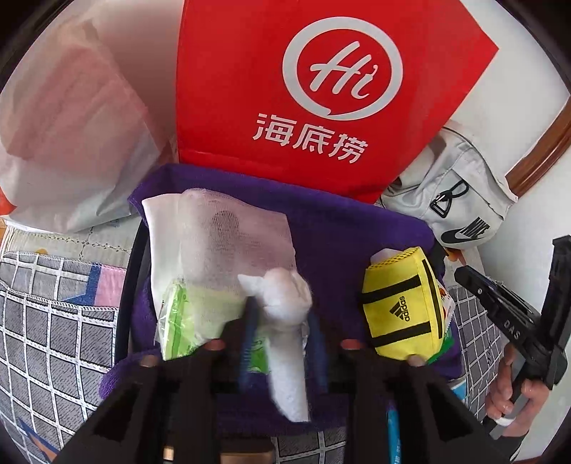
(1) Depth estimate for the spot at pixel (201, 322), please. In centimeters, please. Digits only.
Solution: 11.0
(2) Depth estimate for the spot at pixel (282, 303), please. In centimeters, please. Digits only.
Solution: 11.0
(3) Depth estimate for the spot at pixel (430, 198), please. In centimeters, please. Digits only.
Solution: 23.7
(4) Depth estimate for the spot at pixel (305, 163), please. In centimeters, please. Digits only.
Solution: 18.7
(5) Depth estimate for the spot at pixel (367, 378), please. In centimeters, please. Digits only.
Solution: 6.0
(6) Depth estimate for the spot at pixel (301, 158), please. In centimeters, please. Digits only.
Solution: 18.2
